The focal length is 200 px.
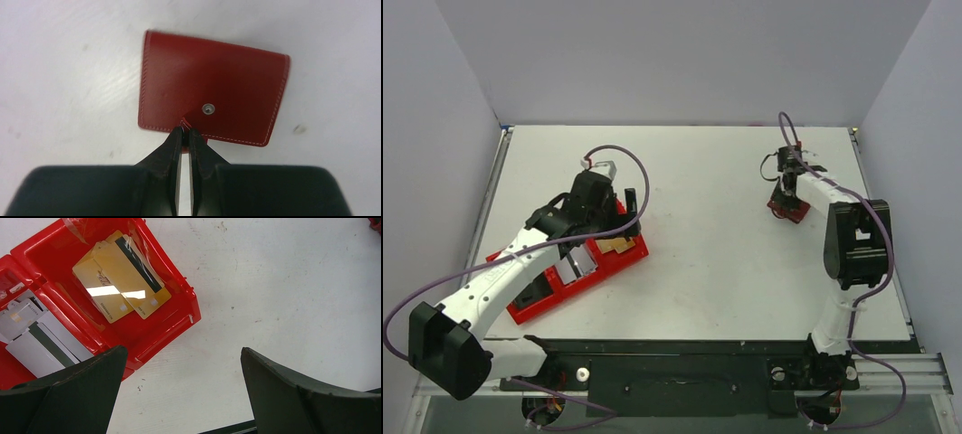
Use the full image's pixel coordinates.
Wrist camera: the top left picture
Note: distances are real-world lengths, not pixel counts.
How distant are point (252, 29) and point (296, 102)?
7.0 cm

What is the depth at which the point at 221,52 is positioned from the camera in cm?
13.1

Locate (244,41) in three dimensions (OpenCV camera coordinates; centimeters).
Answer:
(4.3, -5.0, 14.8)

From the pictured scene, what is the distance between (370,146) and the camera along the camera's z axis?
0.568 feet

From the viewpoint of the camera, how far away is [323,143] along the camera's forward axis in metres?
0.173

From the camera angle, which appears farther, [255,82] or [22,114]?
[22,114]

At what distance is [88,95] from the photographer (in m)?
0.163

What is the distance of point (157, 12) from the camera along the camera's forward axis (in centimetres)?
14.2

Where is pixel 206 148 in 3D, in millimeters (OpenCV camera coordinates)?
(9, 21, 99)

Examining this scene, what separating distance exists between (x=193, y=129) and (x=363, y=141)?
15.7 centimetres

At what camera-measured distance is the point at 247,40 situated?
0.148m

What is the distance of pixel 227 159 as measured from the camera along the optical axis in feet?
0.591

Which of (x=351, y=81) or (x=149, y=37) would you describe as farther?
(x=351, y=81)

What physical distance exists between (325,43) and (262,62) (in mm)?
58

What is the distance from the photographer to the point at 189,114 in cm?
14.5

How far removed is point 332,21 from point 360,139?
4.21 inches

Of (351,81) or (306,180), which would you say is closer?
(306,180)

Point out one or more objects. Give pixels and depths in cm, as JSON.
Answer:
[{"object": "card holder", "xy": [211, 90], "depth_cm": 13.9}]
